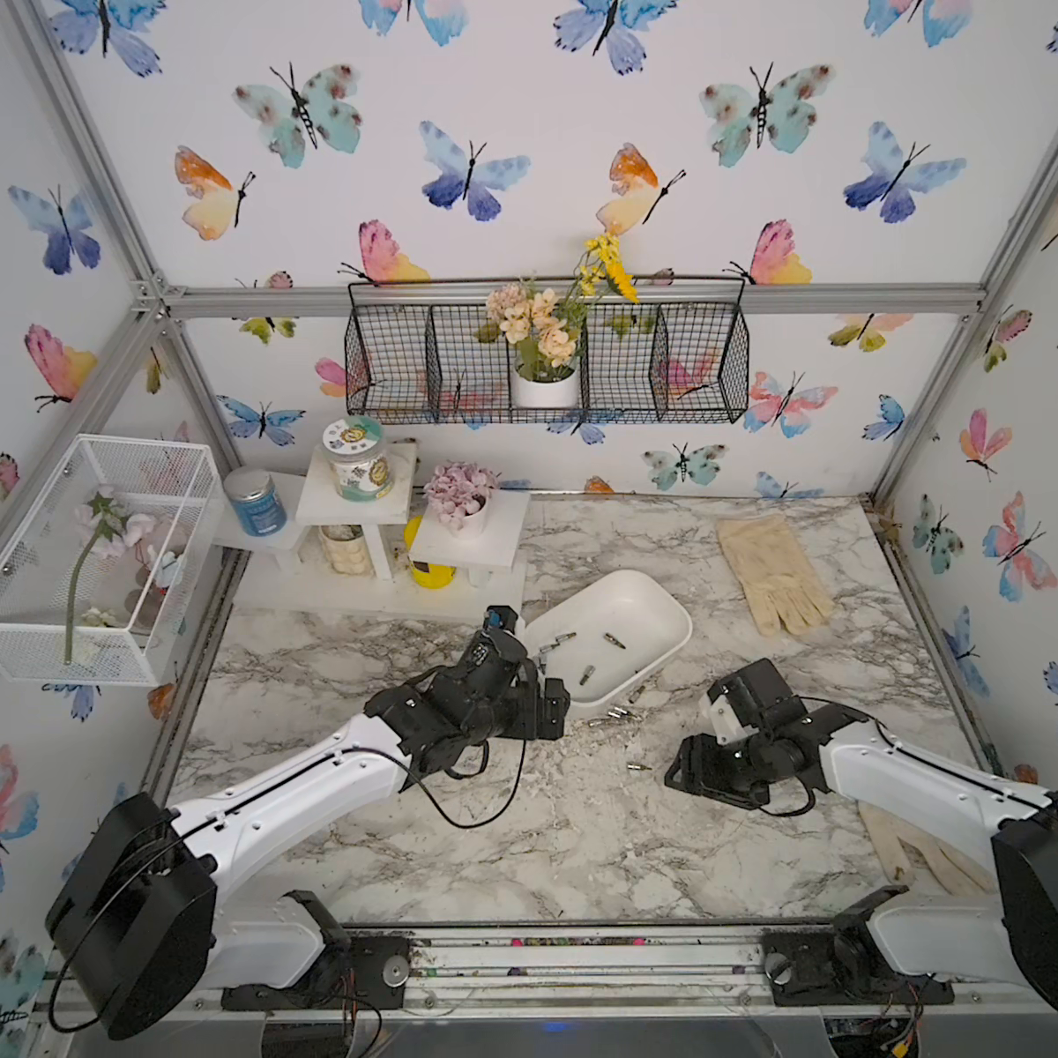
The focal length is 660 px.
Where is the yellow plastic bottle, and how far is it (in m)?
(430, 577), 1.052 m
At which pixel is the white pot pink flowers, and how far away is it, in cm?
(460, 492), 88.5 cm
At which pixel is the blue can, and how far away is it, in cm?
(259, 508), 92.1 cm
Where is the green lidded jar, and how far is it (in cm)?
(361, 465), 85.9 cm
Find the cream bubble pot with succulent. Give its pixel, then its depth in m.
(346, 547), 1.052 m
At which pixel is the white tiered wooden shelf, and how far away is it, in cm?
(389, 558), 107.0 cm
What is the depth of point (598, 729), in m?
0.945
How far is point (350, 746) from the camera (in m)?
0.540
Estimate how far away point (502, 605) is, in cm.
76.4
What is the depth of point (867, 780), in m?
0.581
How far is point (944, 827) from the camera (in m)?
0.511
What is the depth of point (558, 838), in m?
0.854
